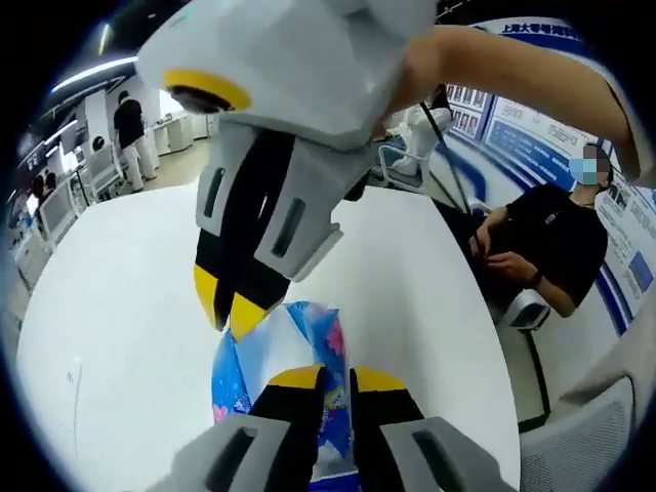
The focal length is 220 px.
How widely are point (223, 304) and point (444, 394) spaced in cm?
20.8

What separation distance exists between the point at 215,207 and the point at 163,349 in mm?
192

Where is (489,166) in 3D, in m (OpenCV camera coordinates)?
(1.370, -0.912, 1.451)

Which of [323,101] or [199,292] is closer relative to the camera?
[323,101]

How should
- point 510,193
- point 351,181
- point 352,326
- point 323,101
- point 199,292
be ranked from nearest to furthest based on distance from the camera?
1. point 323,101
2. point 351,181
3. point 199,292
4. point 352,326
5. point 510,193

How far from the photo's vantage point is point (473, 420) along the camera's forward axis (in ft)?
0.475

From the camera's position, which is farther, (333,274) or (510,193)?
(510,193)

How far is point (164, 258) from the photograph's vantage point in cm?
24.6

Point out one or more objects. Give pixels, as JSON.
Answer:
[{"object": "white table", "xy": [113, 306]}, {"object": "soft blue packet", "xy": [309, 333]}, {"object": "chair", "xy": [584, 442]}, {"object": "seated person", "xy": [554, 246]}]

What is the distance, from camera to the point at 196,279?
0.104m

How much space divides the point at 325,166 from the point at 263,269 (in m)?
0.052

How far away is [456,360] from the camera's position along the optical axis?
19.4 centimetres

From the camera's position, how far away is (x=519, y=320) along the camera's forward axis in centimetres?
51.2

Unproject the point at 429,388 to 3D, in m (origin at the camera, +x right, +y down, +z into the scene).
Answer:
(0.089, 0.119, 0.173)

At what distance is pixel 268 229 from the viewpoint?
0.086m

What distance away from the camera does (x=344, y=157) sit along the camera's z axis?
69mm

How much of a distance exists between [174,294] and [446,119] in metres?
1.449

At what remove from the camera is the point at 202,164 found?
90.06 inches
